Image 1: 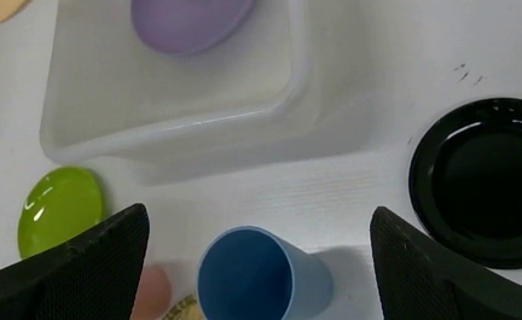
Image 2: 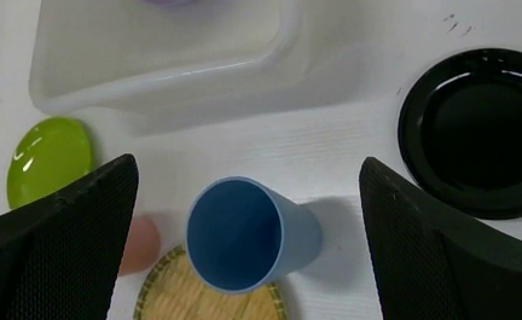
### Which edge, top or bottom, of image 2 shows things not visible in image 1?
bottom

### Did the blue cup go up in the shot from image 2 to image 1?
no

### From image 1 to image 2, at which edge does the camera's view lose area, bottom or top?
top

